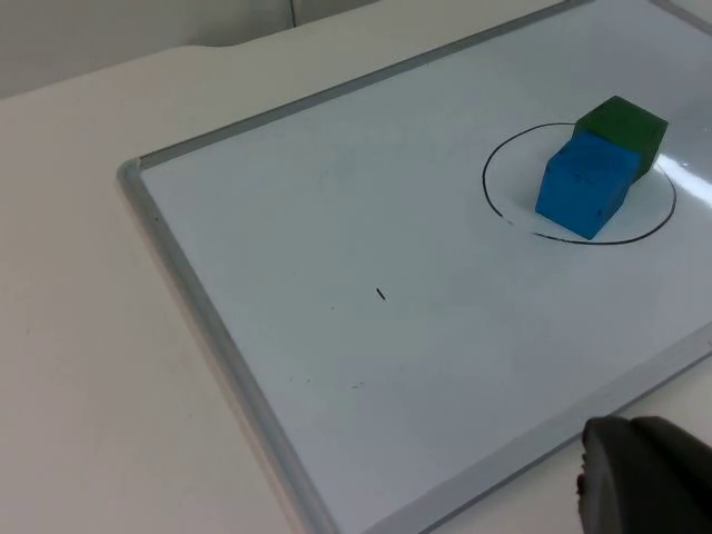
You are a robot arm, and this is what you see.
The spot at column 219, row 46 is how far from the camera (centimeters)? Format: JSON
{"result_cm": 74.3}
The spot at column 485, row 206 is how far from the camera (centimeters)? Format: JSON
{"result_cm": 53.5}
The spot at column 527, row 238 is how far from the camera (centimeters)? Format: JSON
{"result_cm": 51.1}
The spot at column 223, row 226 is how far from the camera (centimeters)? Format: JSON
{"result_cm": 53.2}
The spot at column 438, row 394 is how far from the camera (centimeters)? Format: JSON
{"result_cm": 42.9}
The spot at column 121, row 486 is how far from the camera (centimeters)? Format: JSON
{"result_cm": 39.8}
